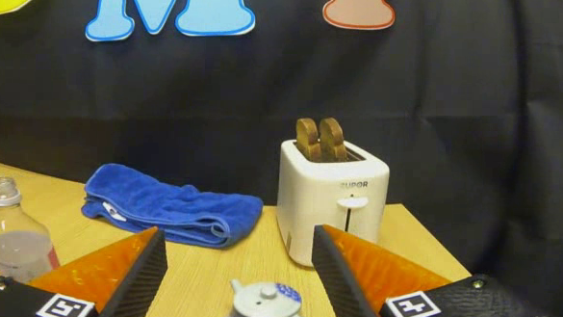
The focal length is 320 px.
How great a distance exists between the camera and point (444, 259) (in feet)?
1.302

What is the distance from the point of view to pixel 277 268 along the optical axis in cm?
40.5

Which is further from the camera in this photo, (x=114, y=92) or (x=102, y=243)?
(x=114, y=92)

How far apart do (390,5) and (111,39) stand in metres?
0.583

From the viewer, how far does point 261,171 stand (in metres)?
0.609

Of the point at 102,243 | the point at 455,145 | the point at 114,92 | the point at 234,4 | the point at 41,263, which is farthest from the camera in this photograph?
the point at 455,145

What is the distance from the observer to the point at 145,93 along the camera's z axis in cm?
53.8

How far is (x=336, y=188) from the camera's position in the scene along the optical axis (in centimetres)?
36.0

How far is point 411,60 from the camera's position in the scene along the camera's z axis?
1.856 feet

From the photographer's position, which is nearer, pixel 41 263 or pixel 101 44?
pixel 41 263

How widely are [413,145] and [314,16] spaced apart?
36.1 cm

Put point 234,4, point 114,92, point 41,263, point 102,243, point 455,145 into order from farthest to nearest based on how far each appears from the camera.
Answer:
point 455,145
point 114,92
point 234,4
point 102,243
point 41,263

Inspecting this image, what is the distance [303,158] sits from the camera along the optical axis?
1.396ft

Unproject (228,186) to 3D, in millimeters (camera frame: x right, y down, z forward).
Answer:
(-106, 66, 616)

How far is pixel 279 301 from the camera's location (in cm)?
24.5

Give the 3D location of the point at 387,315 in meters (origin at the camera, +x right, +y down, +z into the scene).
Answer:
(0.034, 0.057, 0.080)

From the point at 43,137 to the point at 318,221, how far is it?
62.3 cm

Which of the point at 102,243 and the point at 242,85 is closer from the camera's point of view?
the point at 102,243

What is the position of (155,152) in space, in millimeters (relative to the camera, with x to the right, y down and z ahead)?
(-253, -7, 583)

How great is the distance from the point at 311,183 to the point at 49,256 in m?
0.287

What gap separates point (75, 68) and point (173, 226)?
42.0cm

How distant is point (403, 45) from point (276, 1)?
11.03 inches

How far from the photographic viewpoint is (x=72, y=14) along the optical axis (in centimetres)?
46.4
